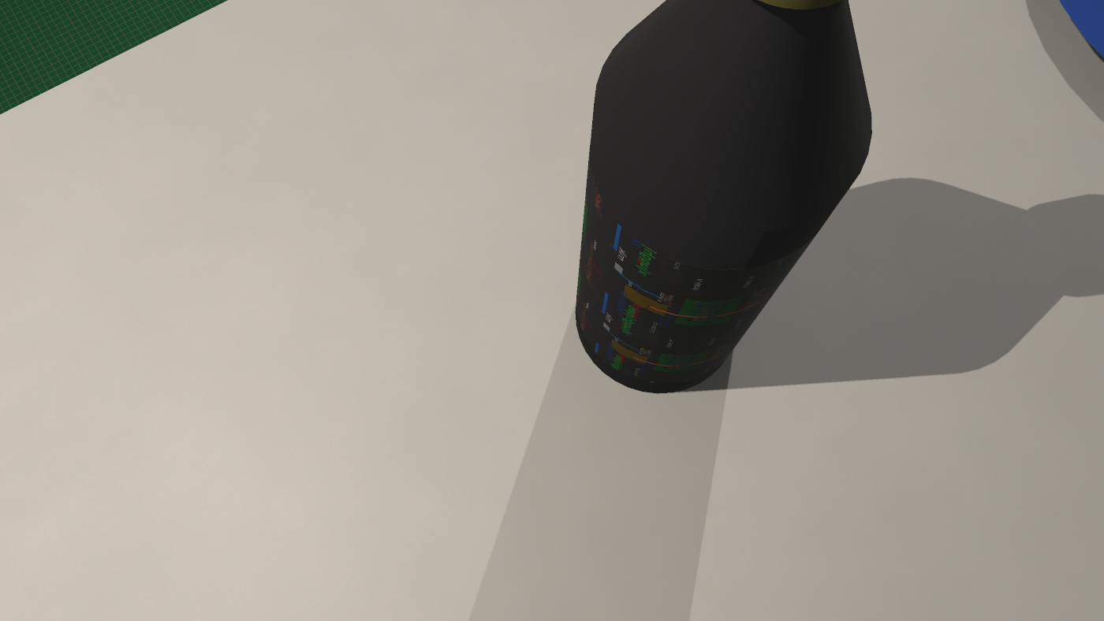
Input: Does point (597,216) lie farther from the camera than point (152,324)? Write 1 for yes and 0 for no.
Output: 0
Input: does point (680,17) sit closer to the lens than point (1083,29) does
Write 1 for yes and 0 for no.
Output: 1
Input: Could you figure out which of point (351,42) and point (758,337) is farther away? Tell me briefly.
Output: Point (351,42), I'd say.
Input: distance camera point (875,157)
Tell me briefly.
Output: Looks like 35.8 centimetres.
